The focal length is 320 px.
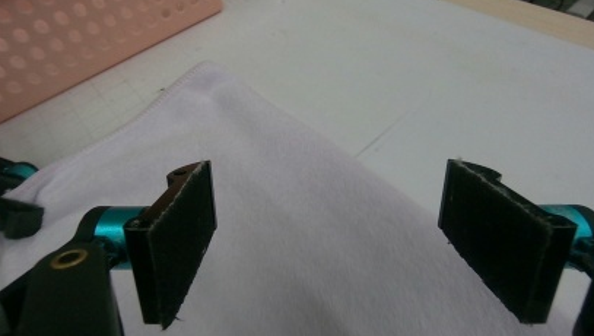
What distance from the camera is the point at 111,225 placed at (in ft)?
0.243

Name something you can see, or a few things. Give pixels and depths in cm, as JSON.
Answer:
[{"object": "basket", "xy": [73, 37], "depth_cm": 24.8}, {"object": "towel", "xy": [292, 234], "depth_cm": 17.1}]

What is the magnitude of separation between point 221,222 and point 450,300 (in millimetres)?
122

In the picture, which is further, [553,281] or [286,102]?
[286,102]

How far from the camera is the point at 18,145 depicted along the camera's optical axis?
0.237 metres

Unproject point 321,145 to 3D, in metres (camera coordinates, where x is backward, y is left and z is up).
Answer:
(-0.204, -0.016, 0.015)

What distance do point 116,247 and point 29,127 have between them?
0.251 m

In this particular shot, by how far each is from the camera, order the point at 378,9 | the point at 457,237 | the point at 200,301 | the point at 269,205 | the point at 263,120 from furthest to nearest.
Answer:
the point at 378,9 > the point at 263,120 > the point at 269,205 > the point at 200,301 > the point at 457,237

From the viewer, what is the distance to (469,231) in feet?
0.285

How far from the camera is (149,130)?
232 millimetres

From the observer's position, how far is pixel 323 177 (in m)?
0.190

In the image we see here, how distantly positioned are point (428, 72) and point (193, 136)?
6.95 inches

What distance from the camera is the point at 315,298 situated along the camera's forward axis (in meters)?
0.151

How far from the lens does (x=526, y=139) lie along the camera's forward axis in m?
0.189

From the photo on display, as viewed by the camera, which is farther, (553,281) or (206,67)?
(206,67)

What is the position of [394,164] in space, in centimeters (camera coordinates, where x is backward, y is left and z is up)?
(-19.0, -5.8, 0.2)

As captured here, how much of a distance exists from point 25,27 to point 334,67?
22.8 centimetres

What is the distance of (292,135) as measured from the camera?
213 mm
